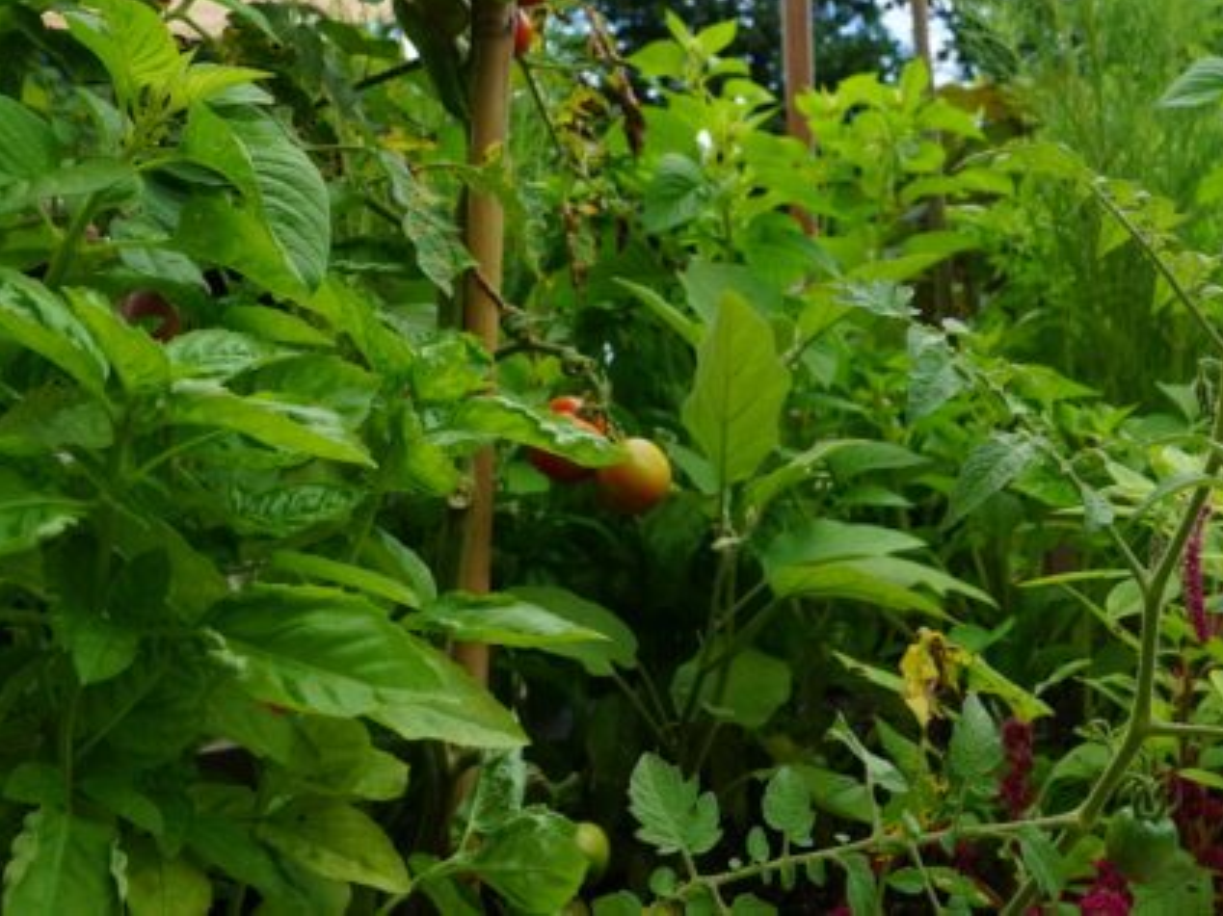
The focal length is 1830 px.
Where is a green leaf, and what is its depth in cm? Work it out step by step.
Location: (354, 666)
Endpoints: (212, 611), (524, 738)
Size in the image = sqrt((524 - 212)^2 + (738 - 611)^2) = 337 px
Physical size ≈ 13.7 cm
Distance from the camera = focal length * physical size / size in the image = 1830 * 13.7 / 337 = 74.4 cm
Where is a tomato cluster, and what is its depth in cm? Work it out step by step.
Location: (614, 478)
Endpoints: (530, 449), (666, 495)
Size in the image = sqrt((666 - 530)^2 + (495 - 449)^2) = 144 px
Physical size ≈ 8.6 cm
Distance from the camera = focal length * physical size / size in the image = 1830 * 8.6 / 144 = 109.3 cm
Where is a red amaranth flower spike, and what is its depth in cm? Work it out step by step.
Location: (1195, 579)
Endpoints: (1198, 510), (1198, 642)
Size in the image = 642 - 510 = 132 px
Physical size ≈ 7.5 cm
Distance from the camera = focal length * physical size / size in the image = 1830 * 7.5 / 132 = 104.0 cm
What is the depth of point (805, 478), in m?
1.315
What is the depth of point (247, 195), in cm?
80.8
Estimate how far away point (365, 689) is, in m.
0.729
